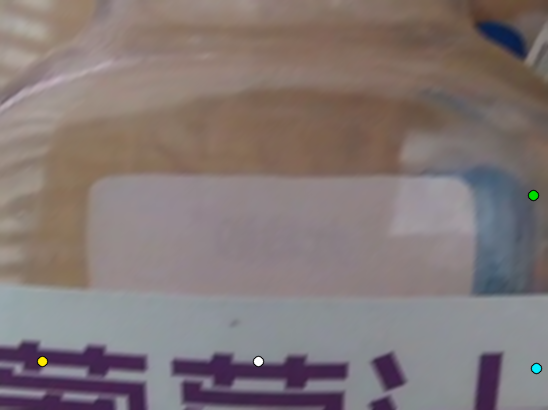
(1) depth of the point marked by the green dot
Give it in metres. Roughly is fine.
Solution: 0.06 m
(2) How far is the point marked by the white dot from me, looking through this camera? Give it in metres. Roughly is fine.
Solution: 0.05 m
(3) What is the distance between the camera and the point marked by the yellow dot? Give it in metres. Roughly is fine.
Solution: 0.06 m
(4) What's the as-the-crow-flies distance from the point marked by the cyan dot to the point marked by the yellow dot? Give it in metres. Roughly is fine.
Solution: 0.04 m
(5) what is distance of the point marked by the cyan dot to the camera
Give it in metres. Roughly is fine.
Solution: 0.06 m
